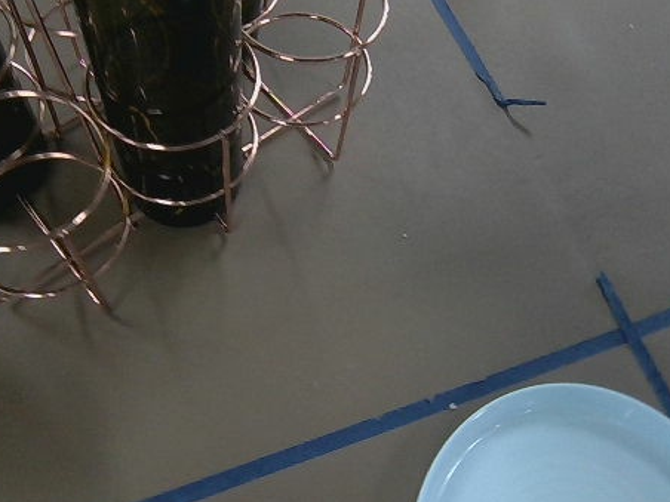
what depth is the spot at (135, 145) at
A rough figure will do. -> About 13 inches
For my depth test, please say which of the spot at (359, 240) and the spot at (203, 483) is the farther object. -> The spot at (359, 240)
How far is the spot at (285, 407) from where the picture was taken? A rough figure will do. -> About 15 inches
